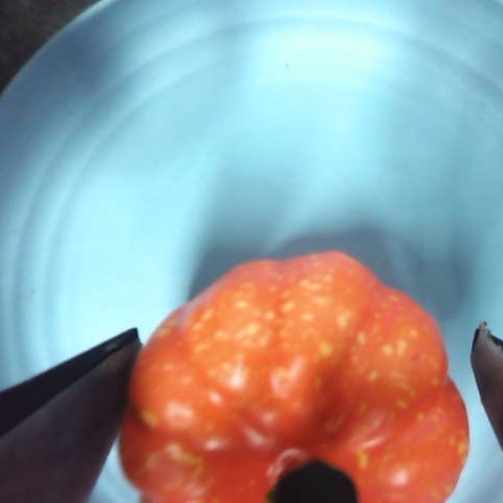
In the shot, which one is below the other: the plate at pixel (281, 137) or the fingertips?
the fingertips
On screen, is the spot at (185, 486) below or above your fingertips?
below
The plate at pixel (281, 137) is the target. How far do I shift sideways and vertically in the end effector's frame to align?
1 centimeter to the left / 5 centimeters up
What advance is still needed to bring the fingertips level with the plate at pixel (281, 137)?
4 centimeters
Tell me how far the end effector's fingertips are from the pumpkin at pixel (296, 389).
4 centimeters
